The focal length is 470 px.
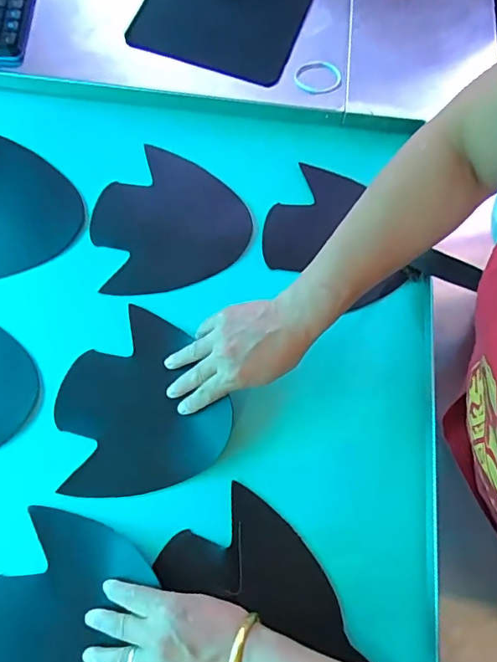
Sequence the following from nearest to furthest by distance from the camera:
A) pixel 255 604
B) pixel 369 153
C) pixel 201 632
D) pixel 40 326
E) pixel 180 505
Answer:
pixel 201 632 → pixel 255 604 → pixel 180 505 → pixel 40 326 → pixel 369 153

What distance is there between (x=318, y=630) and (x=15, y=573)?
11.32 inches

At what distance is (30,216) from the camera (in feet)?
1.875

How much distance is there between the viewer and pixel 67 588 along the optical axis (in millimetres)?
431

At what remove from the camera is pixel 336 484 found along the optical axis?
1.561ft

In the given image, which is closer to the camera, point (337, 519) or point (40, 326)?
point (337, 519)

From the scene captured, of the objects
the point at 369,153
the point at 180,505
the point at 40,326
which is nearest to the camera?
the point at 180,505

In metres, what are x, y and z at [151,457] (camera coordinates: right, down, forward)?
(-0.099, 0.131, 0.477)

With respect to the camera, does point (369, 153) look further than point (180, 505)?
Yes

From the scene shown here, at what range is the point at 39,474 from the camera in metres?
0.468

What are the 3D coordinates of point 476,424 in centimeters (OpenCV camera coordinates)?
(15.8, 6.6, 32.0)

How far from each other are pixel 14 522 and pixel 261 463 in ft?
0.812

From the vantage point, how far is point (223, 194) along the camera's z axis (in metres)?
0.591

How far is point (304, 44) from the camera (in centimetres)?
63.4

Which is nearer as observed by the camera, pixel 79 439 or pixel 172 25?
pixel 79 439

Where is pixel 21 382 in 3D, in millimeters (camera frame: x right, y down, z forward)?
(-242, 56, 503)

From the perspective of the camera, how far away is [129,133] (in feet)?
2.197

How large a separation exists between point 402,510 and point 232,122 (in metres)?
0.519

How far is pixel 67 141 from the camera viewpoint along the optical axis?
0.688 meters

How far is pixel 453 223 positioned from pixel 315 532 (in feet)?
1.041

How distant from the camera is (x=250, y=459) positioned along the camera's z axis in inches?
18.73

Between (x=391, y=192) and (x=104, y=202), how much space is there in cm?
35.1

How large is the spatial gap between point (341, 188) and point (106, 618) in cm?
52.8
